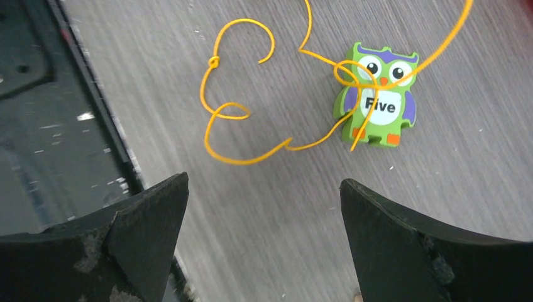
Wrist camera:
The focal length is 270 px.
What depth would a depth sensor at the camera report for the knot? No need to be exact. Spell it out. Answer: twenty centimetres
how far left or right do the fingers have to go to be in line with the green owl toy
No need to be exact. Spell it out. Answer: nine centimetres to the right
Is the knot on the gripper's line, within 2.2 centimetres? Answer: no
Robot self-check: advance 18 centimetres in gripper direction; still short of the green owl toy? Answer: no
